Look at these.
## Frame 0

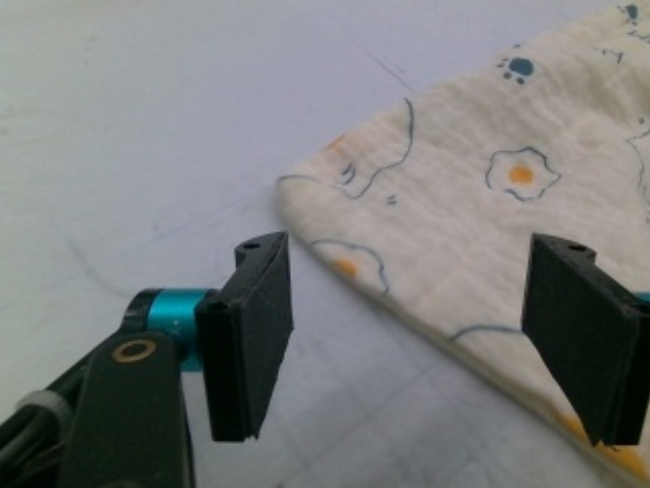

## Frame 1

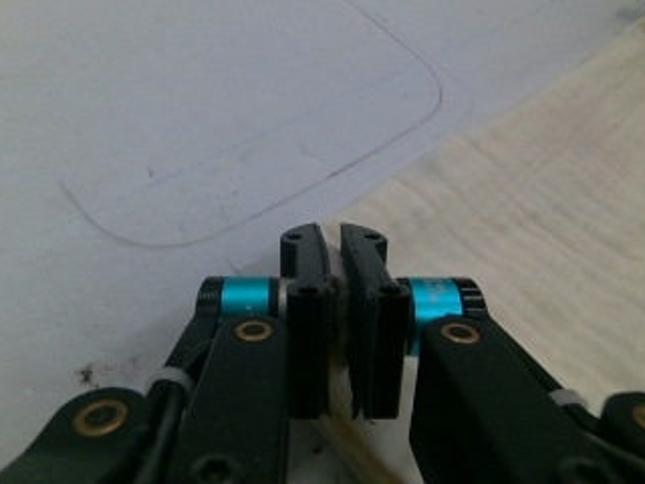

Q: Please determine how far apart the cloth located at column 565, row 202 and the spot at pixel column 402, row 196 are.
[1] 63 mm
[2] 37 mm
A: 1
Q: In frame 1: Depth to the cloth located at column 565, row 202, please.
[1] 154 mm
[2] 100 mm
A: 1
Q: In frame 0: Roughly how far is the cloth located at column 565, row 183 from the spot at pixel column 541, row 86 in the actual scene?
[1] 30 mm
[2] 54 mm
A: 2
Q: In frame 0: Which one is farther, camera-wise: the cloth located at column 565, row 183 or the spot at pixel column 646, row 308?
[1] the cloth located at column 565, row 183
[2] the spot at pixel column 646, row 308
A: 1
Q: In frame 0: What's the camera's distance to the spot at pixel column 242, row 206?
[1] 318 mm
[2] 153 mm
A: 2
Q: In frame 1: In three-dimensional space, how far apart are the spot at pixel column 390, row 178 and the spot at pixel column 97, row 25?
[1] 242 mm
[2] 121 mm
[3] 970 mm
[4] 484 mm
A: 2
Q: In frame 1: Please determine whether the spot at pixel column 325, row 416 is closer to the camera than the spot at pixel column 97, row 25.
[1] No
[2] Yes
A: 2
